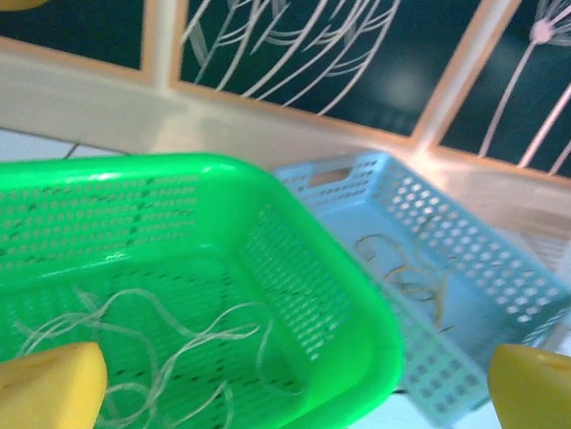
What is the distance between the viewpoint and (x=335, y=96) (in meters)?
0.484

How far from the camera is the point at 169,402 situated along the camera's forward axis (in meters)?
0.278

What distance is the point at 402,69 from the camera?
0.468 m

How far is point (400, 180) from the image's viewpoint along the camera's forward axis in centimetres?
52.7

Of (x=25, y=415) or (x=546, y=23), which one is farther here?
(x=546, y=23)

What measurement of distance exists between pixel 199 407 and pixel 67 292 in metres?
0.147

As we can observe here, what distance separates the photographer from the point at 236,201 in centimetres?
38.5

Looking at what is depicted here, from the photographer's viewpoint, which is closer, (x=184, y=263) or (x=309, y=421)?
(x=309, y=421)

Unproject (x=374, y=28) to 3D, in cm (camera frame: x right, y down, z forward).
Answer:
(10.1, -20.9, 43.7)

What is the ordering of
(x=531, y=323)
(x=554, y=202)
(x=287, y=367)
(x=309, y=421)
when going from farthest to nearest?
(x=554, y=202), (x=531, y=323), (x=287, y=367), (x=309, y=421)

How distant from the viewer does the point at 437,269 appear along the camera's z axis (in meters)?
0.496

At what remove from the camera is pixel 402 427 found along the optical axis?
31.7 cm

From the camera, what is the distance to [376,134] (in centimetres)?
51.9

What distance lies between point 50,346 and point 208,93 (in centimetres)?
31.6

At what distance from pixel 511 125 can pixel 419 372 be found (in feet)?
1.244

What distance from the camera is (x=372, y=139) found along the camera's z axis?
52.3 cm

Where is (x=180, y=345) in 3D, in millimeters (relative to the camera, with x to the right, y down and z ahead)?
(-86, 107, 315)

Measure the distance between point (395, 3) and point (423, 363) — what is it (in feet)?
1.209

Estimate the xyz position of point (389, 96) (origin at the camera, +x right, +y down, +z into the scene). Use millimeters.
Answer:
(131, -147, 488)

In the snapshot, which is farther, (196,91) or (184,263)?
(196,91)

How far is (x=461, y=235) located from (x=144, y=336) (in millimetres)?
377

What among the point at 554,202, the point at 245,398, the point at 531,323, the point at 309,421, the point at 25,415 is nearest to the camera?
the point at 25,415

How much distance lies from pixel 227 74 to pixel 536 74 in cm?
38.3
